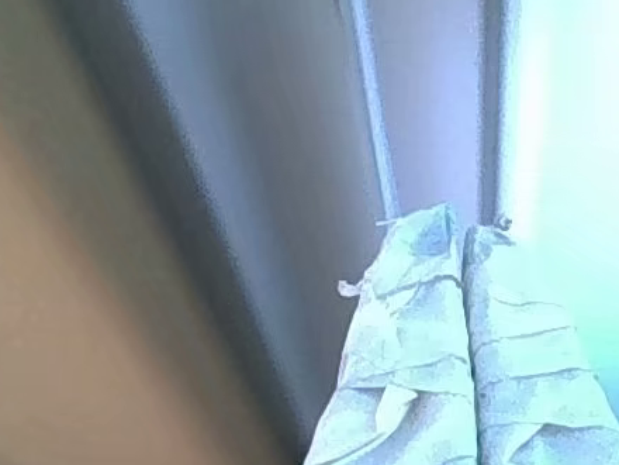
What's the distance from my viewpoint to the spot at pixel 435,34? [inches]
Approximately 14.7 inches.

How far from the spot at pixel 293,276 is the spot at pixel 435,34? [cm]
The distance is about 19.8 centimeters.

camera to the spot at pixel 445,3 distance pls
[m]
It's roughly 0.360 meters from the lens.

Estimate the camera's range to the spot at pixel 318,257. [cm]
Looks like 50.7 centimeters.

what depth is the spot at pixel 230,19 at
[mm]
I'd say 370 millimeters.

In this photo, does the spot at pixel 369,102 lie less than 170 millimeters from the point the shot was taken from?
No

